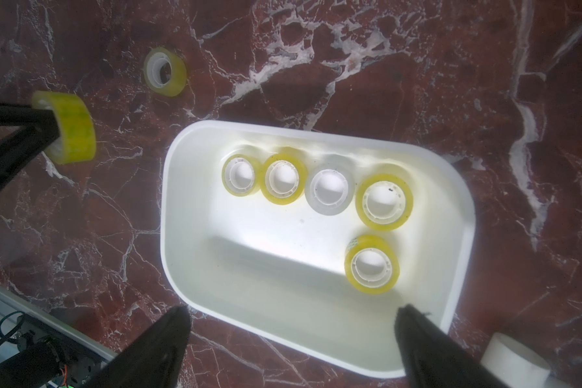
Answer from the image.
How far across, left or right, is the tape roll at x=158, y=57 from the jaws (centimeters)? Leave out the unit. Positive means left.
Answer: 15
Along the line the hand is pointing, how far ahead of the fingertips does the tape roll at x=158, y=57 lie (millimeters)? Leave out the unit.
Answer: 224
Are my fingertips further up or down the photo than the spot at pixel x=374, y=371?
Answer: up
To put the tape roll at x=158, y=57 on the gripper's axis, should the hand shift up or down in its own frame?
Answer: up
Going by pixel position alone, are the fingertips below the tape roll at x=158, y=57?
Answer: yes
